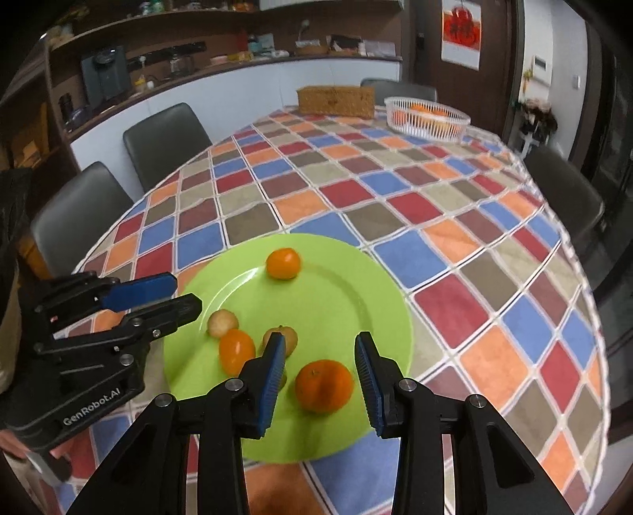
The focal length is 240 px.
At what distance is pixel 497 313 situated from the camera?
0.210 metres

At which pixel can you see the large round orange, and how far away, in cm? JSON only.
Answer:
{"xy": [323, 386], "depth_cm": 14.7}

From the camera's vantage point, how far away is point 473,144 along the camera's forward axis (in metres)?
0.553

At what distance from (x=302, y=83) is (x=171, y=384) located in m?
1.981

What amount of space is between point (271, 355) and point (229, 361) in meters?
0.094

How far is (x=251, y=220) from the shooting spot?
1.060 feet

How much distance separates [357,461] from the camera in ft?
0.457

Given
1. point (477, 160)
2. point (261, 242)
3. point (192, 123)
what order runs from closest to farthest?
point (261, 242)
point (477, 160)
point (192, 123)

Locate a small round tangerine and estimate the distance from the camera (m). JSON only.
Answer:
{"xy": [283, 264], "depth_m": 0.232}

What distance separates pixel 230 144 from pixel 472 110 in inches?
81.78

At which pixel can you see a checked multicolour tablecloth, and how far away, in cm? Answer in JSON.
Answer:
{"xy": [396, 198], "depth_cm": 34.4}

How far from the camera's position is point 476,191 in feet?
1.199

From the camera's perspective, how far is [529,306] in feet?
0.689

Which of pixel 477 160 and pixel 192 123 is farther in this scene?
pixel 192 123

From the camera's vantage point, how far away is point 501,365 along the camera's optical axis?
174mm

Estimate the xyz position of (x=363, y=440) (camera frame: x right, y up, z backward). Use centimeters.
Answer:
(3.2, -12.6, -15.0)

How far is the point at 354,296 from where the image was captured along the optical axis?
22.4cm

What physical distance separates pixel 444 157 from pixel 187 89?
45.92 inches

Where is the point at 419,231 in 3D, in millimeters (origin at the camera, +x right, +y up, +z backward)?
(129, 54, -295)
